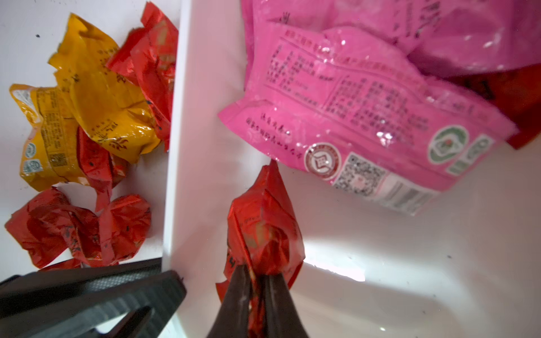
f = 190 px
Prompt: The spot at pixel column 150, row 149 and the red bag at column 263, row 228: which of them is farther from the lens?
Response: The spot at pixel column 150, row 149

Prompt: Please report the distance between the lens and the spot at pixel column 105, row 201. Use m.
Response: 0.180 m

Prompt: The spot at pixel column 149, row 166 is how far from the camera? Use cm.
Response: 19.2 cm

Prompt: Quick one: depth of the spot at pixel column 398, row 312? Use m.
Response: 0.122 m

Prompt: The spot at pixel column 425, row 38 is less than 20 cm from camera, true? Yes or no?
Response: Yes

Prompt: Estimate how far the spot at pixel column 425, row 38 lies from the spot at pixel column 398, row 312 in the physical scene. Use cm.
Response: 14.4 cm

